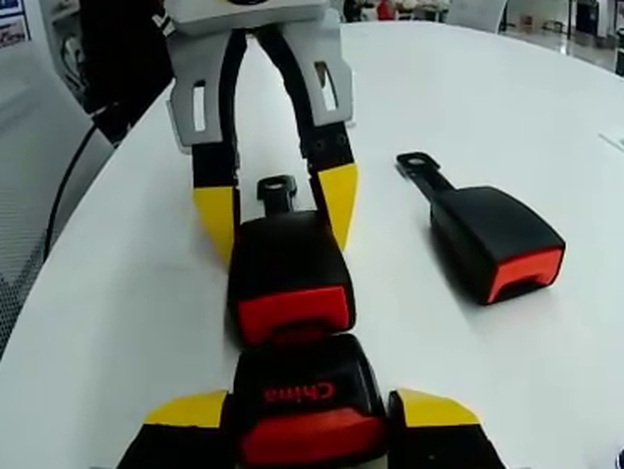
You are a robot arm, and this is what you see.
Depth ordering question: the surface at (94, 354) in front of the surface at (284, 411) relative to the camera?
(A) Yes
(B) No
B
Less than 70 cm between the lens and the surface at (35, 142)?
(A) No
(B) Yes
B
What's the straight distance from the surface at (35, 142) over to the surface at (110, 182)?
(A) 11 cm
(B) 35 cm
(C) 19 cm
A
